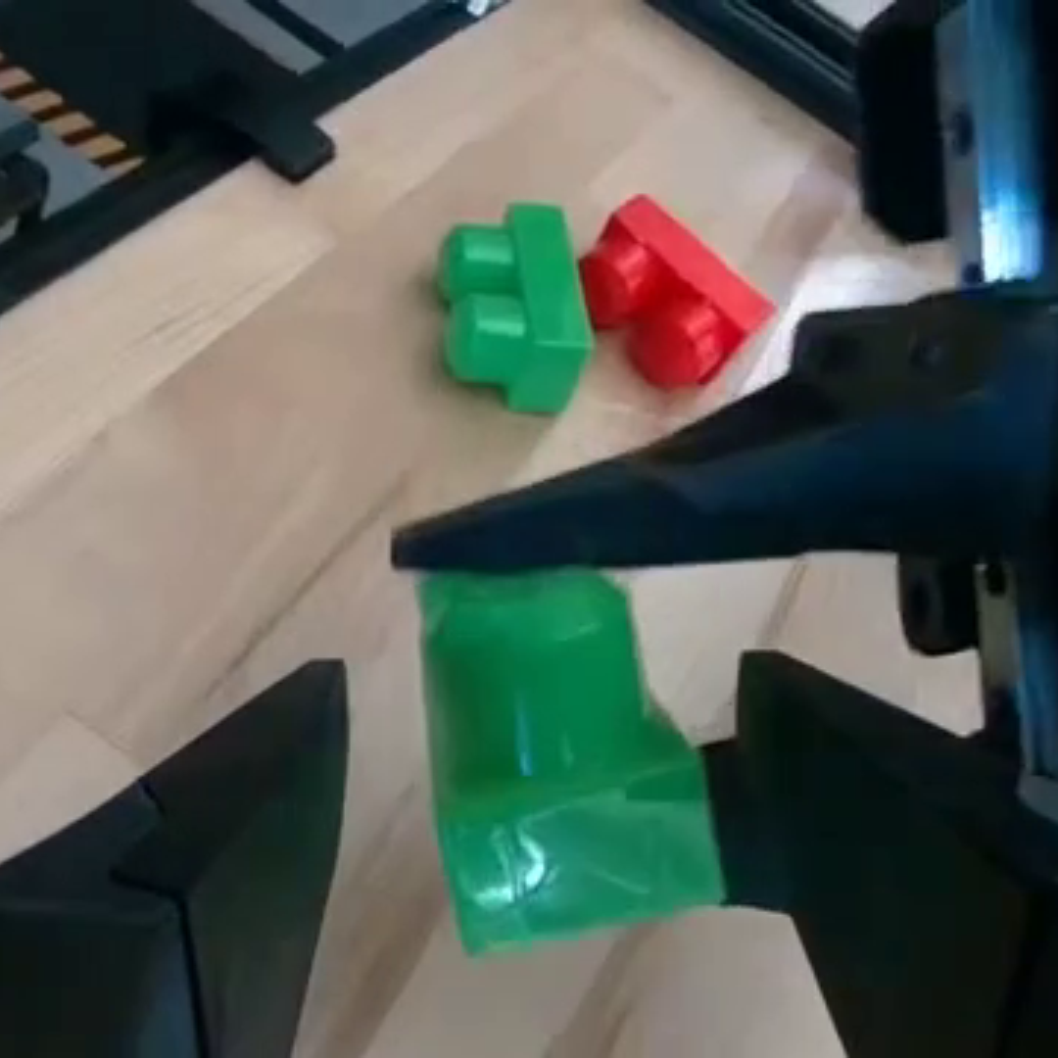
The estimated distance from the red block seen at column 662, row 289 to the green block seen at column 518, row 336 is 0.07 metres.
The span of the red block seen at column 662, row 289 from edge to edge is 0.04 metres.
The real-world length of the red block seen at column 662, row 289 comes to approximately 0.06 metres.
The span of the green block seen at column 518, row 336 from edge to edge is 0.04 metres.
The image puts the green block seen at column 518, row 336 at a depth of 0.29 metres.
